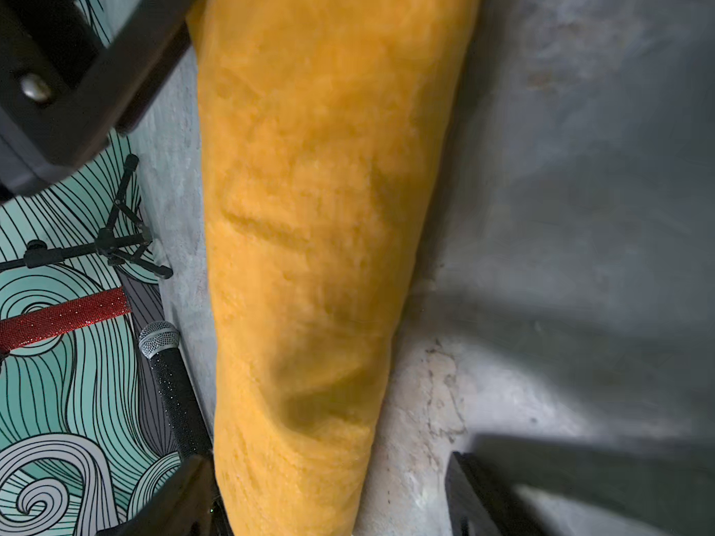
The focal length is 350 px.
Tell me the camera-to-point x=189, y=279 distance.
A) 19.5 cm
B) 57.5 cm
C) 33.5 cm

C) 33.5 cm

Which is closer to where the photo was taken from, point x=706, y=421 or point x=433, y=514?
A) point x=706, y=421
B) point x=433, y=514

A) point x=706, y=421

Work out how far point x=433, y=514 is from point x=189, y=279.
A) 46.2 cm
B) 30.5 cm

B) 30.5 cm

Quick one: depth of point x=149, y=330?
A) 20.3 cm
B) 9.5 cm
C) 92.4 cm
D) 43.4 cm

D) 43.4 cm

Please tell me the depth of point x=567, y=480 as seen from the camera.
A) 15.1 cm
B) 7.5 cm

B) 7.5 cm

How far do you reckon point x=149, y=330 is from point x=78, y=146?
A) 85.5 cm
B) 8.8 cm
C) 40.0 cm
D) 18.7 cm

C) 40.0 cm

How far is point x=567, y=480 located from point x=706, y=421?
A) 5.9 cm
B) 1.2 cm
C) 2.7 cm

C) 2.7 cm

